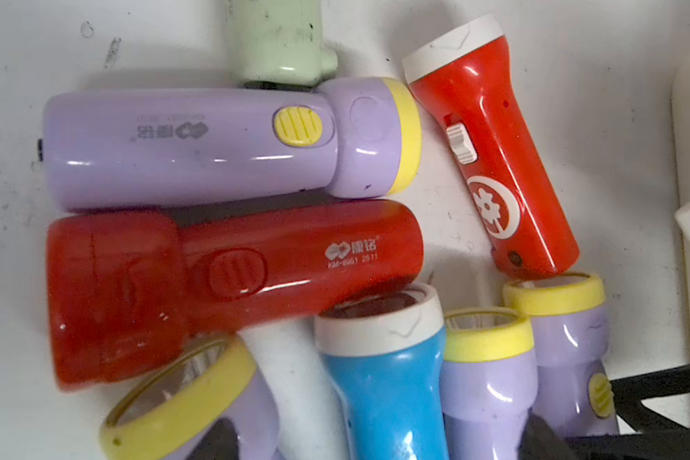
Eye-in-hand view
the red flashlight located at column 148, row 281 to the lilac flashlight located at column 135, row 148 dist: 4 centimetres
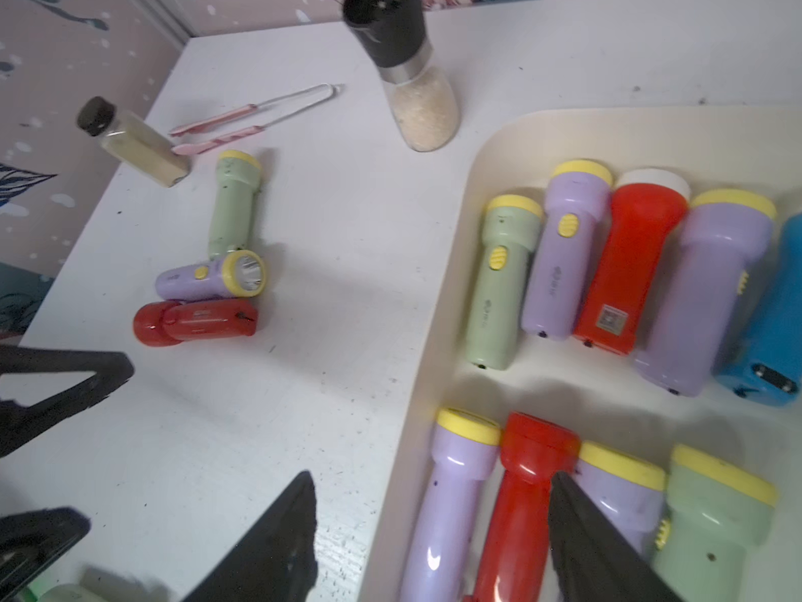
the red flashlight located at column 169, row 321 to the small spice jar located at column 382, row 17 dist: 32 centimetres
